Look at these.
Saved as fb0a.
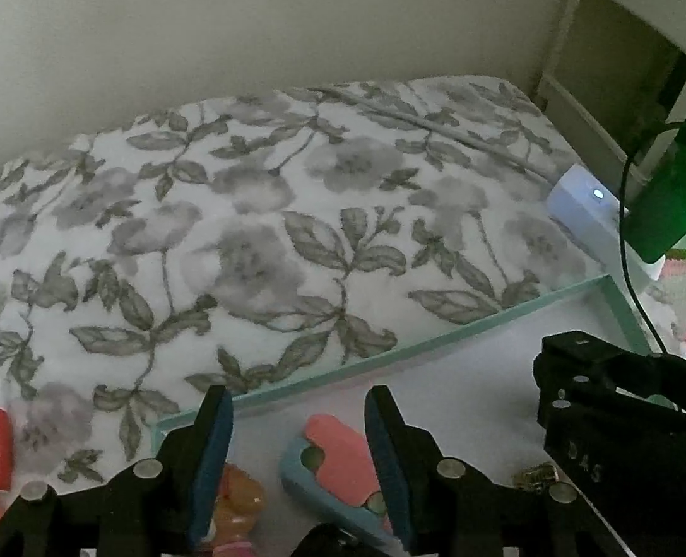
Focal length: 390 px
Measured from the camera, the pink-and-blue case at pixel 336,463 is 158mm away.
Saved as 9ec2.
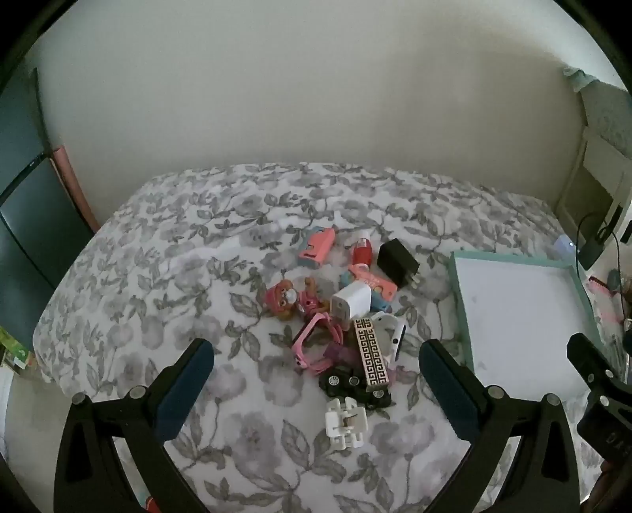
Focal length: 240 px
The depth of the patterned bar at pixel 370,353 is 214mm.
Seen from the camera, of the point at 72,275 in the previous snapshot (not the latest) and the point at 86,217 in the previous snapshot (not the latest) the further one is the point at 86,217 in the previous snapshot (not the latest).
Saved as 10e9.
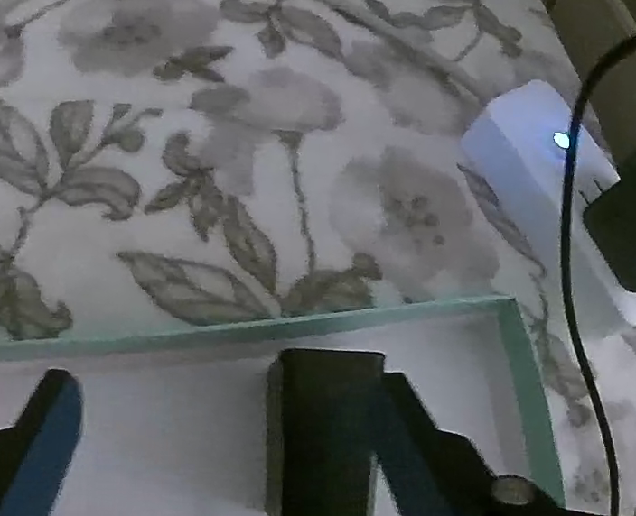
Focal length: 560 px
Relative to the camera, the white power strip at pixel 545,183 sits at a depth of 217mm.
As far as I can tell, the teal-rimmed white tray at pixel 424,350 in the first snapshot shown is 194mm from the camera.
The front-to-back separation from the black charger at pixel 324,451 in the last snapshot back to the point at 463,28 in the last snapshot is 140mm.
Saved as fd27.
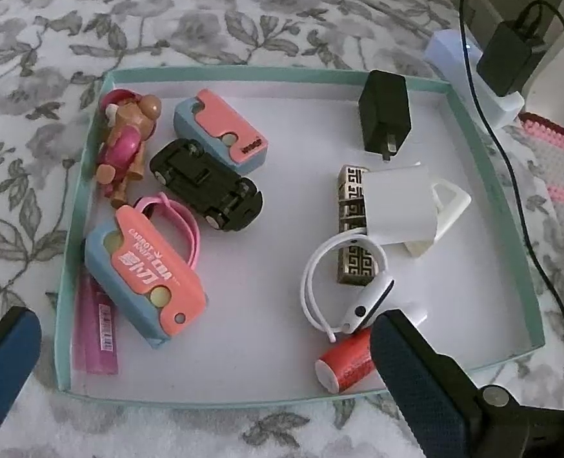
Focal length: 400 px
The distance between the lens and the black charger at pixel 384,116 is 265mm.
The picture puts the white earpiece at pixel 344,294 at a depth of 238mm.
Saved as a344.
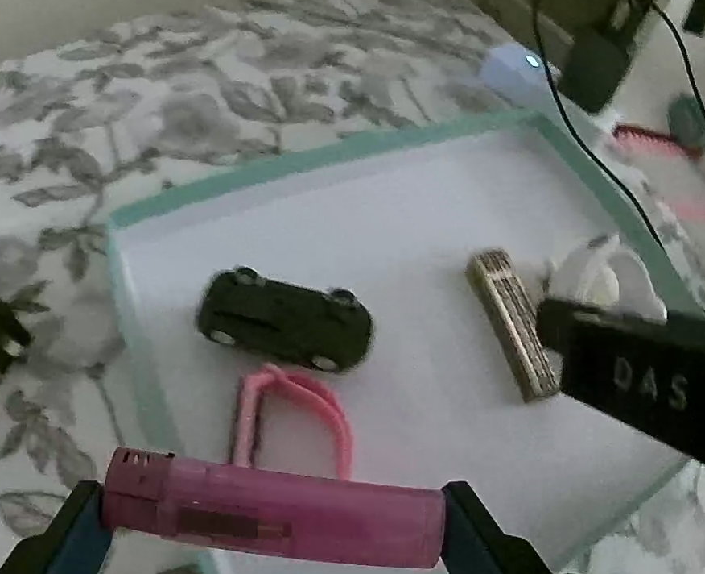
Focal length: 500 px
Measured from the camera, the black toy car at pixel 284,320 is 203mm away.
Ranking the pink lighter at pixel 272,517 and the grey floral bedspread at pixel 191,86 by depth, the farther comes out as the grey floral bedspread.
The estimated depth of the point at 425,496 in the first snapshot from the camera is 70mm.
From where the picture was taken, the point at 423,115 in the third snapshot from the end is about 250mm away.
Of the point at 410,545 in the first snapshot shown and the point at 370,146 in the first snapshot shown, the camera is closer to the point at 410,545 in the first snapshot shown.
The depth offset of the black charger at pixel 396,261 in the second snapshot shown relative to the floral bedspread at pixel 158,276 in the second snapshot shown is -66mm.
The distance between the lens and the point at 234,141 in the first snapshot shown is 296mm.
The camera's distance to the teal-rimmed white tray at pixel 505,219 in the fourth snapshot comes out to 261mm.
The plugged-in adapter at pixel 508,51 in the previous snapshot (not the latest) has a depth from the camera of 288mm.
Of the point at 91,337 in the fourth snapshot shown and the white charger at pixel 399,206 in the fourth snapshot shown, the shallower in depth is the point at 91,337 in the fourth snapshot shown.
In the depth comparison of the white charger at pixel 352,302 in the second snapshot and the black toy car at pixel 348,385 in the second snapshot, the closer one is the black toy car.
